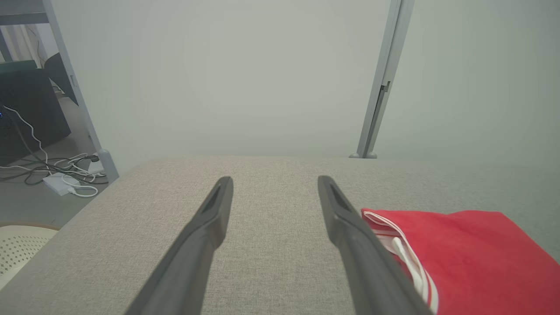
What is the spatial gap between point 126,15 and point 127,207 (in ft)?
1.93

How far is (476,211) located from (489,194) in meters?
0.17

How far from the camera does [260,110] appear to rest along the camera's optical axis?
0.74 meters

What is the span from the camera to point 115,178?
0.87 m

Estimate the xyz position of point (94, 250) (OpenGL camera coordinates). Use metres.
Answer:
(-0.243, -0.108, -0.267)

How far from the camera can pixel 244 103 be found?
0.72m

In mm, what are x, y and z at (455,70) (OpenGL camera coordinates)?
(575, 320, -679)

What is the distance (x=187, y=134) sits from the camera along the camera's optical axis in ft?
2.52

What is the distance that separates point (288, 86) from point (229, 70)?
193mm

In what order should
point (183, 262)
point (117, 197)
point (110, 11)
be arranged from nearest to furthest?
point (183, 262), point (117, 197), point (110, 11)

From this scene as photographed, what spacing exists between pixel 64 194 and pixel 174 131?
0.77 metres

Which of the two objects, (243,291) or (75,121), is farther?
(75,121)

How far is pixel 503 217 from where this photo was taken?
0.28m

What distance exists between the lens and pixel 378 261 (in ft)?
0.21

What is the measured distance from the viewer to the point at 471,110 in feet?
2.44

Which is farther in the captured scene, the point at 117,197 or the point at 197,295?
the point at 117,197

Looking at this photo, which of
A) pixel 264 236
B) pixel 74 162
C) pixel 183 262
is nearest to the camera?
pixel 183 262

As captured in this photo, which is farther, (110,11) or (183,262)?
(110,11)

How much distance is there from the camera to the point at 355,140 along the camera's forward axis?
0.80 metres

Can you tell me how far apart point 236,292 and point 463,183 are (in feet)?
1.57

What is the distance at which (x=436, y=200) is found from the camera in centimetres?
36.5

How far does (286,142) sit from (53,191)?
1.21 metres

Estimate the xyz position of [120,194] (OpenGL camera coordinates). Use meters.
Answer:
(-0.287, -0.050, -0.375)
